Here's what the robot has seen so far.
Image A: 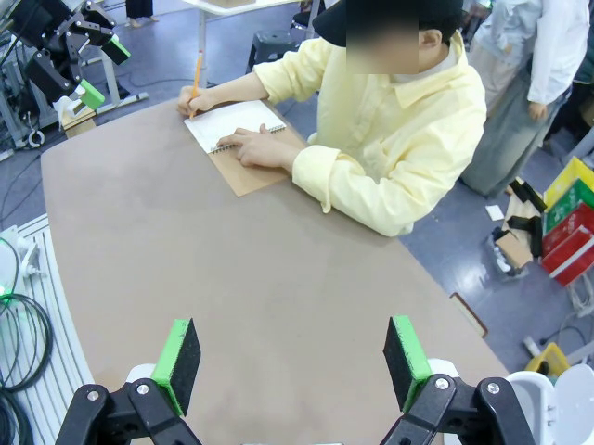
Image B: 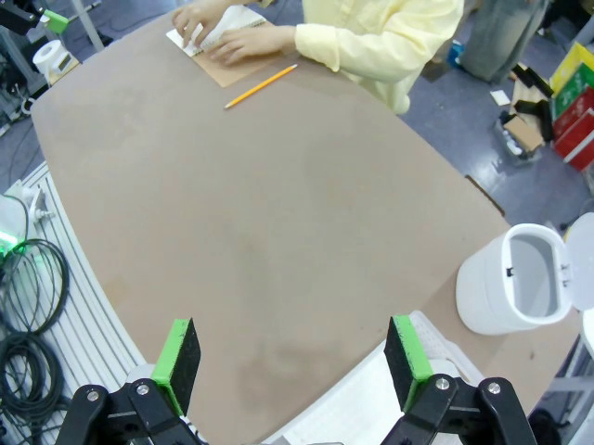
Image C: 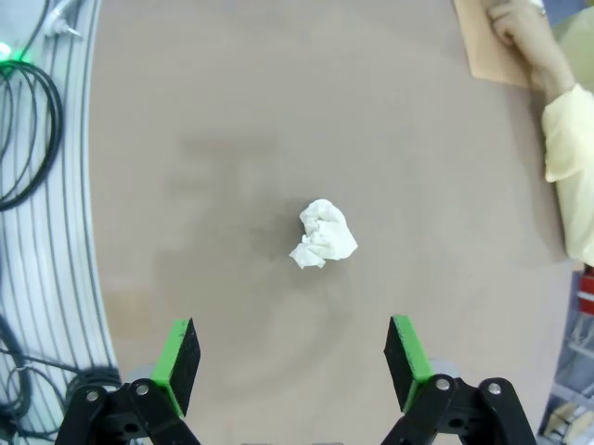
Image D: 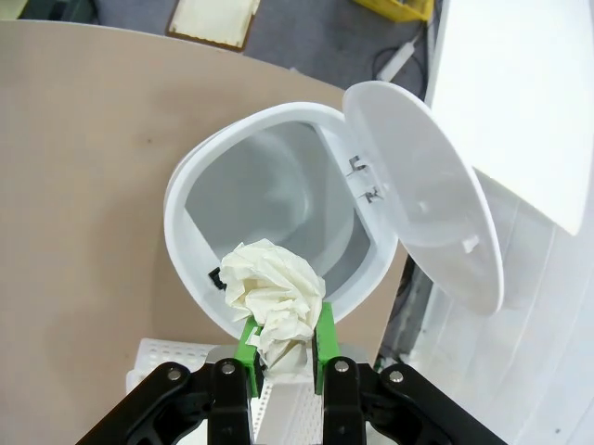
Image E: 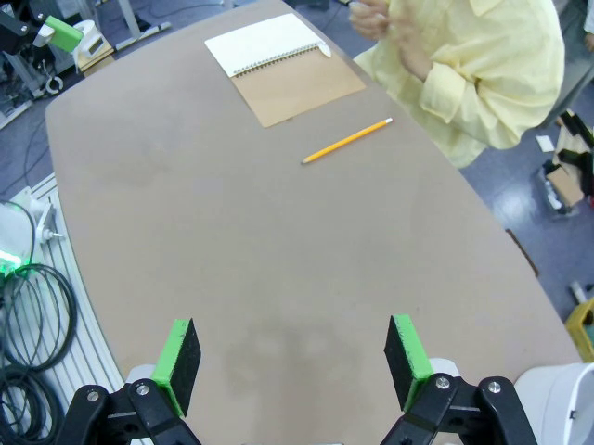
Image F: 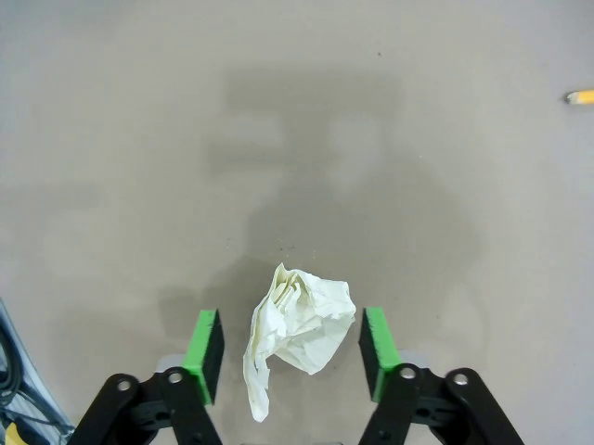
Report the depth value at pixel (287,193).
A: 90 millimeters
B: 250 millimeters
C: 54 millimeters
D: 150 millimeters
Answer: D
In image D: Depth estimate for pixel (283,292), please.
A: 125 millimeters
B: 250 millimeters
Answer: A
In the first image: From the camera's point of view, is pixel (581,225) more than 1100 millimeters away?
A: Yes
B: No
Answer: A
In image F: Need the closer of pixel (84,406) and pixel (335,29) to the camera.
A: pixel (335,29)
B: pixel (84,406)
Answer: A
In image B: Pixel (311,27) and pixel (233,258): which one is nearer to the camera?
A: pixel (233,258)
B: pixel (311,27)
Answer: A
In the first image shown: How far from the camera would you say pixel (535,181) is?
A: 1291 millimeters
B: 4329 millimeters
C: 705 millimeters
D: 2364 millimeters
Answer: D
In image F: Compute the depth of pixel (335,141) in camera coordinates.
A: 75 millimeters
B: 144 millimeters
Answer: B
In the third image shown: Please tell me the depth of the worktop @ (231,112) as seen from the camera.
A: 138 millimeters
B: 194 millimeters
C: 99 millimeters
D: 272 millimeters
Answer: D
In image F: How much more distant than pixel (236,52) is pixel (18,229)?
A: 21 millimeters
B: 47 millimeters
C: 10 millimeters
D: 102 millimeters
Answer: A
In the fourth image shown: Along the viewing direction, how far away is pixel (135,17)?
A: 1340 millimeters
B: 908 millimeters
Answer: B
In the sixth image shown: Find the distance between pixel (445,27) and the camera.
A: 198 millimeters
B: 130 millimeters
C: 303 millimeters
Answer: B
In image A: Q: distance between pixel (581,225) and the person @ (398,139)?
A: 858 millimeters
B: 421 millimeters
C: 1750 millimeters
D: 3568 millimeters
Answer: C
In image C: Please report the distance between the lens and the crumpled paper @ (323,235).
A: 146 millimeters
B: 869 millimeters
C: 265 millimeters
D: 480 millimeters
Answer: C
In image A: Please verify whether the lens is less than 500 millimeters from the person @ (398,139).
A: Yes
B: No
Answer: B
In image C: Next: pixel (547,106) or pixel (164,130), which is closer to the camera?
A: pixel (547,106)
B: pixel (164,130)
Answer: B
